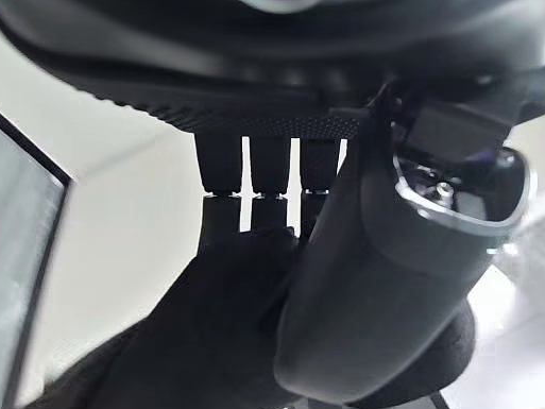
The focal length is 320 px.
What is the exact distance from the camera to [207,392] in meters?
0.099

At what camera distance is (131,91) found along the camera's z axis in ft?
0.204

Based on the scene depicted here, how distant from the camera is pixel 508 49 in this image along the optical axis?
4.6cm

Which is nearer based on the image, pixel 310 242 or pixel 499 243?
pixel 499 243

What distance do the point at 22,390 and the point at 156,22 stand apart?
0.967m

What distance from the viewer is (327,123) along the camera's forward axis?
8.4 centimetres

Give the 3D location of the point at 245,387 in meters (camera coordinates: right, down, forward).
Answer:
(-0.008, 0.054, 0.098)

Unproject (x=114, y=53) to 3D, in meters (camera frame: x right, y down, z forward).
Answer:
(-0.025, -0.024, 0.054)

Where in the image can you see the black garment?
(207, 345)

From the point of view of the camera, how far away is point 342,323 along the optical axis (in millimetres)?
71

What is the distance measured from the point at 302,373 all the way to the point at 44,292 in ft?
3.426

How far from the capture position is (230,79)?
5.6 centimetres

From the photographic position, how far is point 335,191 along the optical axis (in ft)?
0.217

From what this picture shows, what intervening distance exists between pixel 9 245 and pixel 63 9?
1119 mm

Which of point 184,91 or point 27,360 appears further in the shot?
point 27,360

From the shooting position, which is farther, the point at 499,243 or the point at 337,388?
the point at 337,388

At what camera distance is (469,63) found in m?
0.048

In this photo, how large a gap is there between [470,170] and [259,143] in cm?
8.2
